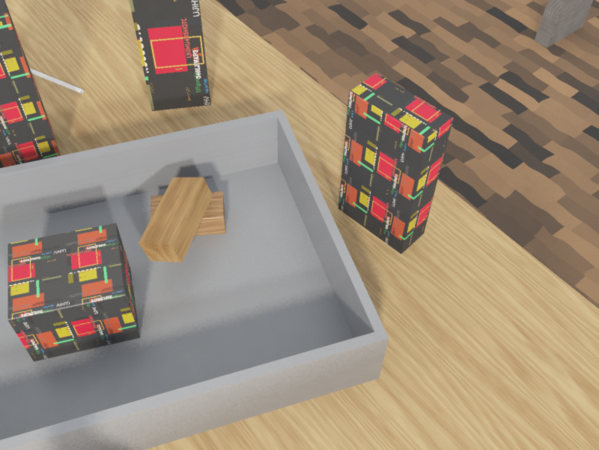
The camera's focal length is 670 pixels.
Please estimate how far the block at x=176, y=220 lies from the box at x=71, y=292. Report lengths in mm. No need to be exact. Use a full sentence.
The 3D distance between the block at x=176, y=220 and the box at x=71, y=292 comes to 122 mm.
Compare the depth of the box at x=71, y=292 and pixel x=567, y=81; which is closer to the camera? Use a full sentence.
Weighing the box at x=71, y=292 against pixel x=567, y=81 for camera distance, the nearer is the box at x=71, y=292.
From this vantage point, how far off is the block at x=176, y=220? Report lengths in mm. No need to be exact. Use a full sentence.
The range from the camera to the block at x=176, y=220 is 651 mm.
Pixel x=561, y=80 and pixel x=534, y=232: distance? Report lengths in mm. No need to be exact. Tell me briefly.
Straight-line distance, pixel x=561, y=80 to pixel x=534, y=232: 684 mm.
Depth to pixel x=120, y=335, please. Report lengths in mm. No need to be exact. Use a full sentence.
From where the picture was taken, pixel x=120, y=335 is about 627 mm away.
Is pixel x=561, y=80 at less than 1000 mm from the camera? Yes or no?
No.
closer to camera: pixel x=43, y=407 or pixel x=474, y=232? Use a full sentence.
Of the two, pixel x=43, y=407 and pixel x=474, y=232, the one nearest the camera is pixel x=43, y=407.
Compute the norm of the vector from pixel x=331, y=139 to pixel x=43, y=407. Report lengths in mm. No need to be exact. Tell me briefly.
Pixel x=331, y=139 and pixel x=43, y=407 are 439 mm apart.
